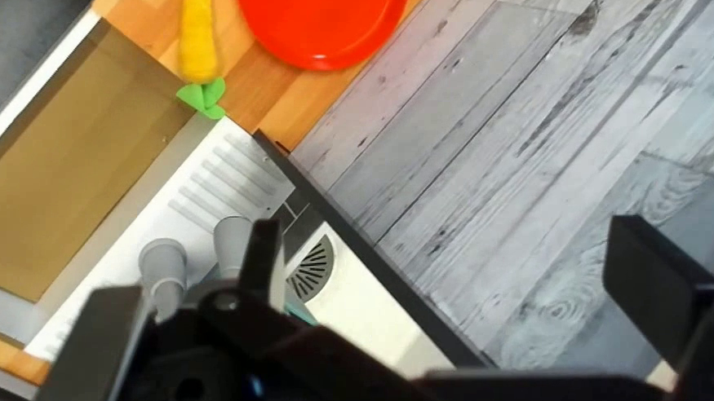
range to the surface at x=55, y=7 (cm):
100.8
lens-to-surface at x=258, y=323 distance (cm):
10.5
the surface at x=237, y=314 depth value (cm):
10.7
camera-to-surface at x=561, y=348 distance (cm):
29.8
